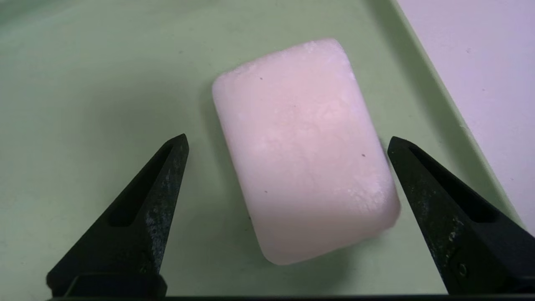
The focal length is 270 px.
The span of the white sponge-like block from edge to edge is 5.7 centimeters.
The range from the camera to the green tray is 13.9 centimeters.
From where the picture was taken, the white sponge-like block is about 10.5 centimeters away.
The longest visible dimension of the white sponge-like block is 8.2 centimeters.
